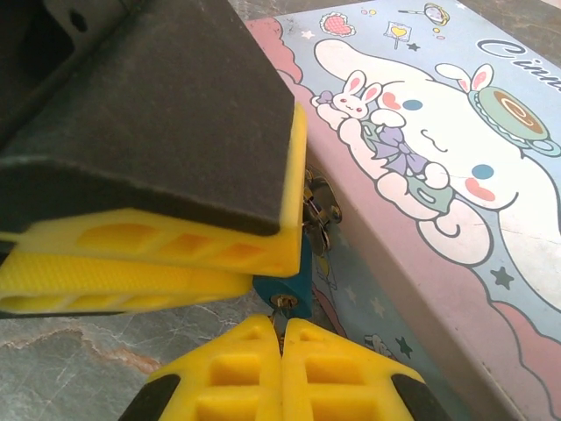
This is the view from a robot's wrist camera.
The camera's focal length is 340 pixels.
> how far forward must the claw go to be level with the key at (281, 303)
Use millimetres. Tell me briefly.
Looking down the gripper's axis, the fingertips are behind the key at (281, 303) by 14 mm.
